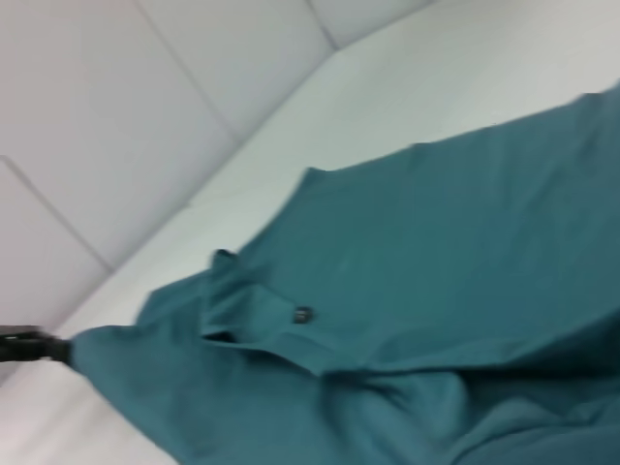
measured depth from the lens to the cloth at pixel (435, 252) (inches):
18.2
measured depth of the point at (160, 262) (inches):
36.1
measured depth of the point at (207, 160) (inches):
47.1
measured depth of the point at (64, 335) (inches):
35.6
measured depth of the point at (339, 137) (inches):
34.8
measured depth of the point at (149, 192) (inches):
43.4
